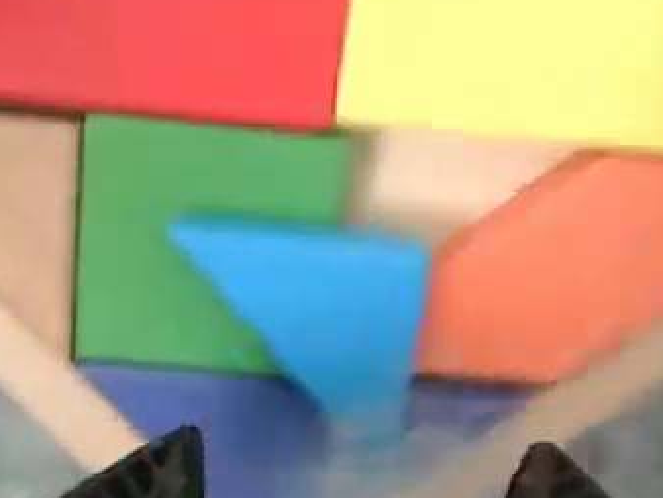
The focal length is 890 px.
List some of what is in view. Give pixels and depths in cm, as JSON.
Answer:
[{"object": "green square", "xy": [155, 191], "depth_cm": 12.5}, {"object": "light blue triangle", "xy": [330, 300], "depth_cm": 13.1}, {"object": "yellow triangle", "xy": [558, 4], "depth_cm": 12.3}, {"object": "violet triangle", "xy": [234, 434], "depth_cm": 14.1}]

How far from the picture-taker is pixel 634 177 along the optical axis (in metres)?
0.13

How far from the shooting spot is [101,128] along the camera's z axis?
121 millimetres

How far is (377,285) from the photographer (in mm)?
130

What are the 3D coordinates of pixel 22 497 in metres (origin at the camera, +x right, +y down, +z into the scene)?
(-0.054, 0.043, 0.149)

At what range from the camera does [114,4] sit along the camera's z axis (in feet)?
0.38

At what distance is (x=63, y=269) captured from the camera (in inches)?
5.06

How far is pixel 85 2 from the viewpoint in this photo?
115 millimetres

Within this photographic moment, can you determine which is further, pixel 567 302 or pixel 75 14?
pixel 567 302

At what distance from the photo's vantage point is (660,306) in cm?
14.1

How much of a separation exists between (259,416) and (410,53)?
0.06 meters

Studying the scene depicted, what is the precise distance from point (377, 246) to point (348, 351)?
0.02 metres

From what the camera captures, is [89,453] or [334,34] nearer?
[334,34]

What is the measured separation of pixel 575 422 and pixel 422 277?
0.04 metres

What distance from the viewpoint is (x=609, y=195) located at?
0.13 m

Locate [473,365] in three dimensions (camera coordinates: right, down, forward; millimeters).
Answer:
(22, 18, 143)
